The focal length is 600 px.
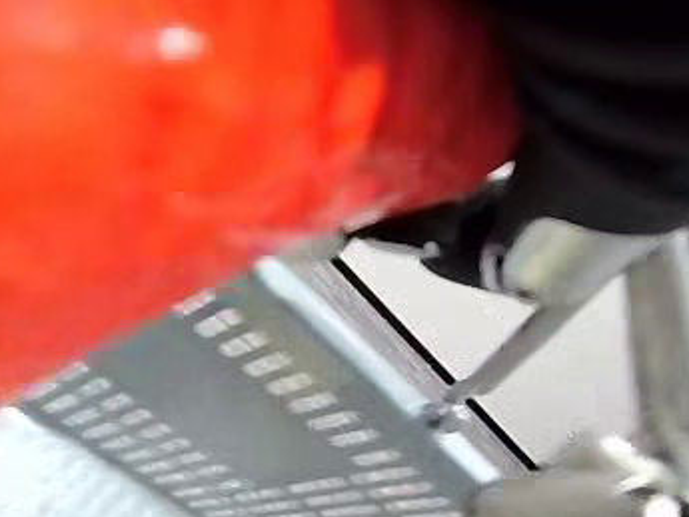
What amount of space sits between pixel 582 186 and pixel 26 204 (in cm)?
7.1

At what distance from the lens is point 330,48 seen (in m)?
0.063

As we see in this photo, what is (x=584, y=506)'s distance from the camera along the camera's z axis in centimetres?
9.0

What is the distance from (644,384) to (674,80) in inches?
2.42

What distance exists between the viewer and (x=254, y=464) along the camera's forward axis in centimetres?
26.7

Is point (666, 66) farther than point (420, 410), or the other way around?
point (420, 410)

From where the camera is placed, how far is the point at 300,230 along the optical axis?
2.89 inches

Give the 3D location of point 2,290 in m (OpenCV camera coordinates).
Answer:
(-0.027, 0.002, 0.045)

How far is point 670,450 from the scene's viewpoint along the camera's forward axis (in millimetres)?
103

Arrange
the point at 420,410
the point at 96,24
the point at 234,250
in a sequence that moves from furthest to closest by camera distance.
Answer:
the point at 420,410 → the point at 234,250 → the point at 96,24

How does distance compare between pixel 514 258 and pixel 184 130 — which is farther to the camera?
pixel 514 258

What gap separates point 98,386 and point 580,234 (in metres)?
0.215

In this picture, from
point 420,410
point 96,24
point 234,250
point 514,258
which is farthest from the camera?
point 420,410

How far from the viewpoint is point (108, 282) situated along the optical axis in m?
0.054

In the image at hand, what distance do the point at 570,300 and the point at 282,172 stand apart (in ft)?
0.232

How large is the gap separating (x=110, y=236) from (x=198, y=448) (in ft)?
0.787

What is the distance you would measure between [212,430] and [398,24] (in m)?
0.220

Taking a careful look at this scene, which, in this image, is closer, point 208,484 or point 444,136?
point 444,136

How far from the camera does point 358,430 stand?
0.753 feet

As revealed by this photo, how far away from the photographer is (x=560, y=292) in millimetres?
110

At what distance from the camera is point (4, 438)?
267 millimetres

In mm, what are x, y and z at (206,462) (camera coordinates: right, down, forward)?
(-66, 97, 276)

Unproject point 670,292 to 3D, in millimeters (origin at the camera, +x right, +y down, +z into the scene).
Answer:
(55, 6, 111)
